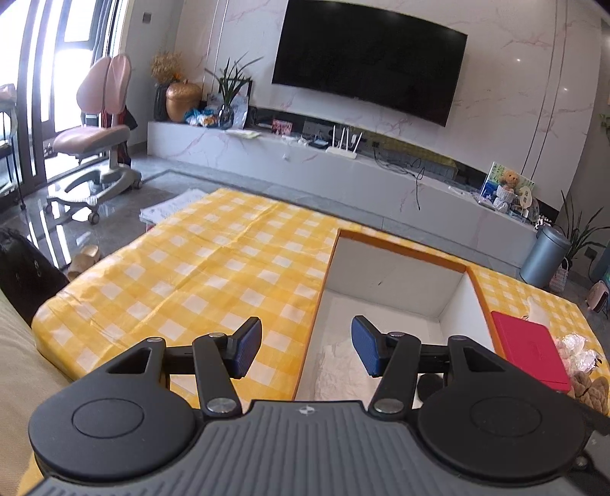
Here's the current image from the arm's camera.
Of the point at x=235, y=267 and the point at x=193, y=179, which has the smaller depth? The point at x=235, y=267.
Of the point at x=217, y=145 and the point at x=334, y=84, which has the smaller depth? The point at x=334, y=84.
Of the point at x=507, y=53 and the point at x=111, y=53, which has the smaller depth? The point at x=507, y=53.
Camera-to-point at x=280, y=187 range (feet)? 6.0 feet.
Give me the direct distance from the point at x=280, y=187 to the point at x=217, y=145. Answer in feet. 1.8 feet.
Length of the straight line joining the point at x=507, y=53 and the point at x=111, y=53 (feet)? 9.3 feet.
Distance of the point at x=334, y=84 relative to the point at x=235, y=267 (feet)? 5.2 feet.
